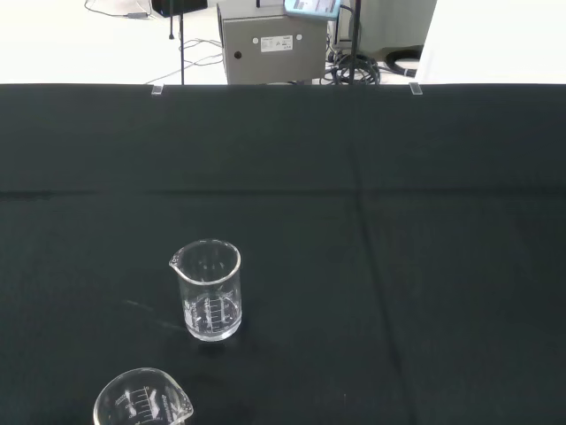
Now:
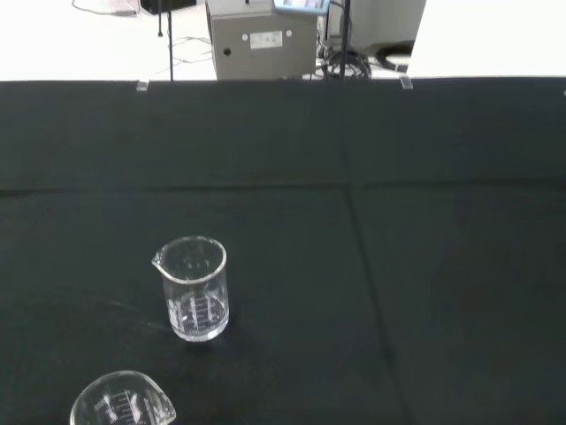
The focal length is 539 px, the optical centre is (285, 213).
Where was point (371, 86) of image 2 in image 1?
[380, 91]
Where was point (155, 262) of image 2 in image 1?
[172, 264]
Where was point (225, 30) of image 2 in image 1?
[236, 33]
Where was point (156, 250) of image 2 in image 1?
[174, 252]
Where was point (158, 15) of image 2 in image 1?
[170, 18]
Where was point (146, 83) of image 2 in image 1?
[160, 88]
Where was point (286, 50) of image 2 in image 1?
[296, 54]
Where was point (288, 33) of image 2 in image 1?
[298, 37]
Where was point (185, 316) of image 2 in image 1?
[199, 316]
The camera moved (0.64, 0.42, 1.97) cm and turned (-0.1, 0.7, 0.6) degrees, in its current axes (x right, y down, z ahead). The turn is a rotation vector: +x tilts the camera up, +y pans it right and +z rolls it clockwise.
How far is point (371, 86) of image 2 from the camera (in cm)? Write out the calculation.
Same point in image 1: (380, 91)
Lens distortion: small
Corrected for the turn = (380, 91) rotated by (0.1, -0.7, -0.6) degrees = (372, 89)
Shift in y = 89 - 86 = 3 px, too small to triangulate
Depth ≈ 103.0 cm
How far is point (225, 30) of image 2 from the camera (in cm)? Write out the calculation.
Same point in image 1: (236, 33)
Lens distortion: small
Corrected for the turn = (236, 33) rotated by (0.1, -0.7, -0.6) degrees = (227, 32)
Shift in x = 227 - 225 = 2 px, too small to triangulate
Depth ≈ 211.9 cm
